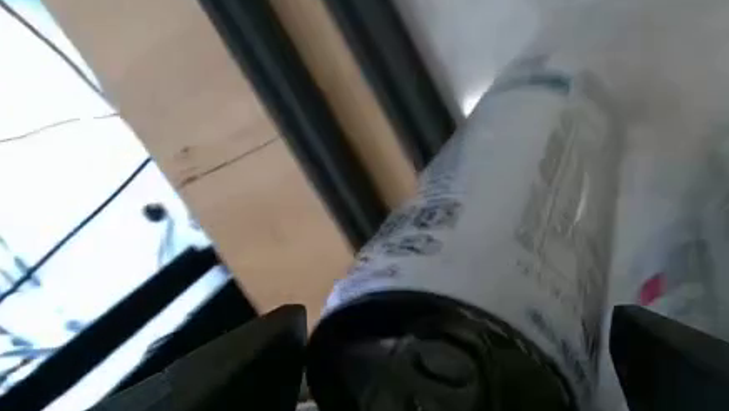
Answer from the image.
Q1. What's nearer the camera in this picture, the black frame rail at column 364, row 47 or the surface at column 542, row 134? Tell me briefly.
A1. the surface at column 542, row 134

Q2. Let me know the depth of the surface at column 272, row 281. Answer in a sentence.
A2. It's 36.9 cm away.

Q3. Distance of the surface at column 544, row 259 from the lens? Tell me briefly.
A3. Close to 9.4 cm.

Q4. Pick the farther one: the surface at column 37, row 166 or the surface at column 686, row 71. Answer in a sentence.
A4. The surface at column 37, row 166 sits farther back.

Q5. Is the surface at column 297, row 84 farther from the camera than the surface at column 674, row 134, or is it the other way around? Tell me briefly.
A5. The surface at column 297, row 84, by depth.

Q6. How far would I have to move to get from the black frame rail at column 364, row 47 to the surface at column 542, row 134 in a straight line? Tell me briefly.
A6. Just about 13.2 cm.

